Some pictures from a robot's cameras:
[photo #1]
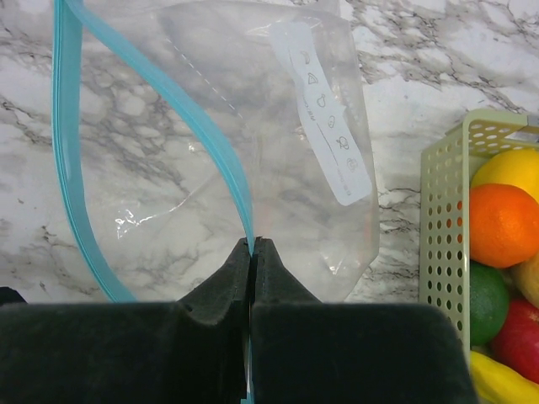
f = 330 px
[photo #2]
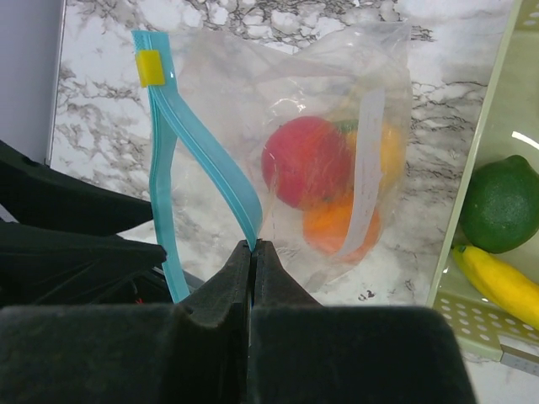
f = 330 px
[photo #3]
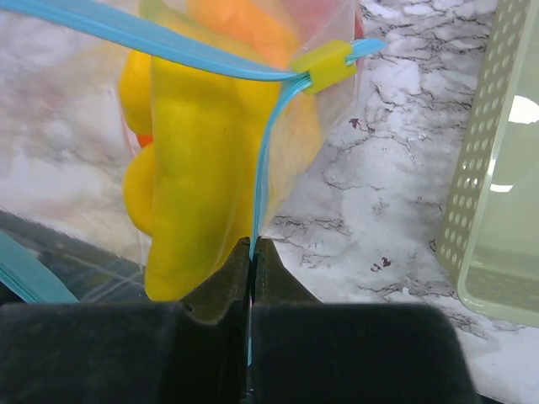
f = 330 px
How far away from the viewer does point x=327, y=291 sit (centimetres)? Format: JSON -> {"value_cm": 33.1}
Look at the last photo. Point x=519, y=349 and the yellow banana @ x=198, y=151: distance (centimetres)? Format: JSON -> {"value_cm": 35.3}
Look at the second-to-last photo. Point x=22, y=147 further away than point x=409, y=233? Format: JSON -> {"value": true}
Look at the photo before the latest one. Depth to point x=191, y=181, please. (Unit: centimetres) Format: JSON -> {"value_cm": 47.6}
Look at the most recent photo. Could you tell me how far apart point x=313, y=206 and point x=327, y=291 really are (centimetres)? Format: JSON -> {"value_cm": 8.7}
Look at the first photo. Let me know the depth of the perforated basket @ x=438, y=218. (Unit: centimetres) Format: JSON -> {"value_cm": 32.5}
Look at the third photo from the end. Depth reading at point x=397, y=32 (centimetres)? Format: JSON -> {"value_cm": 39.1}
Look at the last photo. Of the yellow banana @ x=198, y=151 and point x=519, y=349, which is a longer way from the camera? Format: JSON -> {"value": "point x=519, y=349"}
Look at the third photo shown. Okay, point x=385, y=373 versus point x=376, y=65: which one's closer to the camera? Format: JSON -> {"value": "point x=385, y=373"}
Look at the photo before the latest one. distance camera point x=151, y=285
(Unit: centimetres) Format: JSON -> {"value_cm": 53.5}
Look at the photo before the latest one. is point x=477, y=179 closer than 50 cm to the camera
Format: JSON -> {"value": true}
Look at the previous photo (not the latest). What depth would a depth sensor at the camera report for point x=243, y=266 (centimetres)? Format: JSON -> {"value_cm": 10.8}
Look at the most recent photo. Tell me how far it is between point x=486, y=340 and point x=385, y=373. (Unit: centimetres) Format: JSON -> {"value_cm": 36.1}
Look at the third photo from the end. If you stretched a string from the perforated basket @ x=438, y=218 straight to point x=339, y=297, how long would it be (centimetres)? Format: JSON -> {"value_cm": 12.6}
